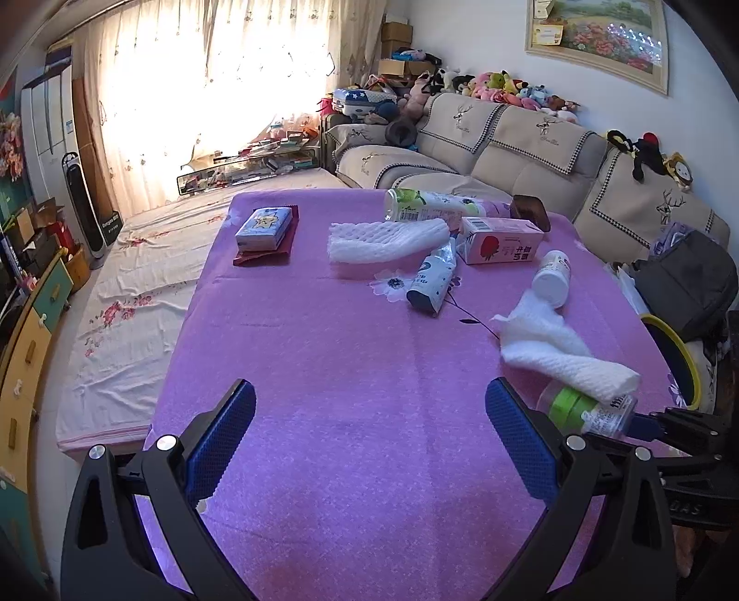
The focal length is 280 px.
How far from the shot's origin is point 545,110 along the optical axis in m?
1.116

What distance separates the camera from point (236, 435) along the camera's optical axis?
8.8 centimetres

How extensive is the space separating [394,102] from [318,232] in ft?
7.050

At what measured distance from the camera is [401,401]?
20.0cm

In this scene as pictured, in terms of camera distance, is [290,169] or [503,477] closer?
[503,477]

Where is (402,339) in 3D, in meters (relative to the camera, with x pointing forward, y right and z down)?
(0.244, 0.030, 0.030)

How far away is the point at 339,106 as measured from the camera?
1.891 m

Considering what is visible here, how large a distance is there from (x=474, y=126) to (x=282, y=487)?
6.448 ft

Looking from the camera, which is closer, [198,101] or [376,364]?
[376,364]

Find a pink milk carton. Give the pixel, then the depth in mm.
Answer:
[501, 241], 322 mm

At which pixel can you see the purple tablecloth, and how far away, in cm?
(369, 370), 21.9 cm

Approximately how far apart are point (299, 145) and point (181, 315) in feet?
6.155

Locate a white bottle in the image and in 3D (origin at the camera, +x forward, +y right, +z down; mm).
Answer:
(552, 278), at (259, 200, -29)

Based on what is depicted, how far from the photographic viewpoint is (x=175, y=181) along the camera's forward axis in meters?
2.004

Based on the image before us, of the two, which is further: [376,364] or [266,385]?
[376,364]

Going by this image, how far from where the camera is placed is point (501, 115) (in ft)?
4.253

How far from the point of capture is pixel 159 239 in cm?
137.7

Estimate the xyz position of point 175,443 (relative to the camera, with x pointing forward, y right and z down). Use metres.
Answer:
(0.061, -0.055, 0.040)

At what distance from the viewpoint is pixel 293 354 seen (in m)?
0.225

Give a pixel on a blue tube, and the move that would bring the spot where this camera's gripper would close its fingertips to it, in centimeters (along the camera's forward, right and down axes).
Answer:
(432, 280), offset (14.0, 6.3, -5.8)

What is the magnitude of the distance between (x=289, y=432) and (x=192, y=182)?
2519mm
